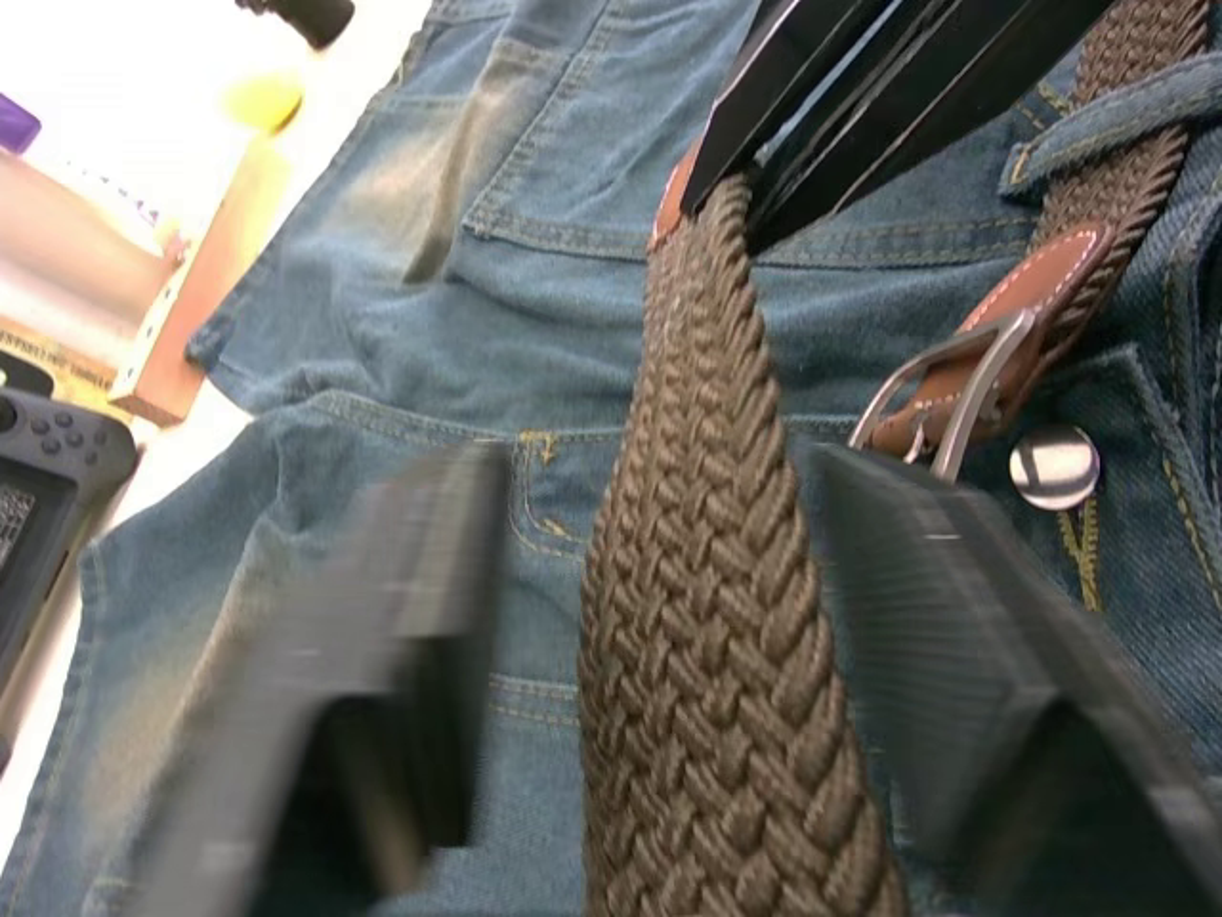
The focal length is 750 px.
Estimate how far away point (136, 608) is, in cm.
36.7
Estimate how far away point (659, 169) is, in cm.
27.9
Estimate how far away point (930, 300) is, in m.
0.182
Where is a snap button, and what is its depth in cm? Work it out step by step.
Location: (1054, 459)
Edge pixels: (1036, 430), (1074, 505)
Apparent size = sqrt((1074 - 1036)^2 + (505 - 430)^2) = 84 px
Actual size ≈ 1.6 cm
Depth = focal length * actual size / apparent size = 750 * 1.6 / 84 = 14.3 cm
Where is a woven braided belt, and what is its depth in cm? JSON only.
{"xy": [728, 793], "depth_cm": 6.1}
